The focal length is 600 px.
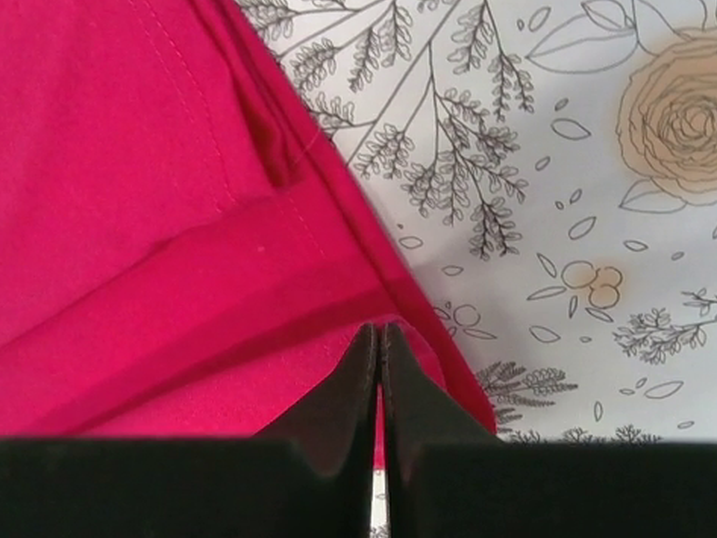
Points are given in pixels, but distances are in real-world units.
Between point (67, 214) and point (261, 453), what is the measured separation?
0.206 m

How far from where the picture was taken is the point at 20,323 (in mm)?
246

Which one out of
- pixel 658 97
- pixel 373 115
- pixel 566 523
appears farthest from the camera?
pixel 373 115

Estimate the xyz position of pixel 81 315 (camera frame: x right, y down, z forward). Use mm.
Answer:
(-108, 18, 237)

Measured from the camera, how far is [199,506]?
1.28 inches

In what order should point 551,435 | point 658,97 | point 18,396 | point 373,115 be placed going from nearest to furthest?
1. point 658,97
2. point 373,115
3. point 551,435
4. point 18,396

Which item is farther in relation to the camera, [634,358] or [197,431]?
[197,431]

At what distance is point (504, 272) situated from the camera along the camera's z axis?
175 millimetres

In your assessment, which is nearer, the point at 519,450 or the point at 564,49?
the point at 519,450

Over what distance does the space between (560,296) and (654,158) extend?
47mm

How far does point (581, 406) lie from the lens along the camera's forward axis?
18.5cm

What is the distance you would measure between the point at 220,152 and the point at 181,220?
3.0 cm

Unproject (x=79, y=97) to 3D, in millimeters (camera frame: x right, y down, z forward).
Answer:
(-89, -55, 193)

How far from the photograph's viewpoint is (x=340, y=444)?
7.6cm

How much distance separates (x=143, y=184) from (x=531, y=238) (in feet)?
0.409

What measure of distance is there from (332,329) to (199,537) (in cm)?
16.8

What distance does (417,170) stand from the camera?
6.70 inches

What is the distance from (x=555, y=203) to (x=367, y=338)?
68mm

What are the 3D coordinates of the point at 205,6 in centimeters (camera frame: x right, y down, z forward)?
(-4.2, -7.2, 16.4)

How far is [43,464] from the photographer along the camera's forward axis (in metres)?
0.034

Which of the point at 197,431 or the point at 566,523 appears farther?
the point at 197,431

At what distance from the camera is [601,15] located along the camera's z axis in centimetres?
13.8

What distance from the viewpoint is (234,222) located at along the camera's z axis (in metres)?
0.194
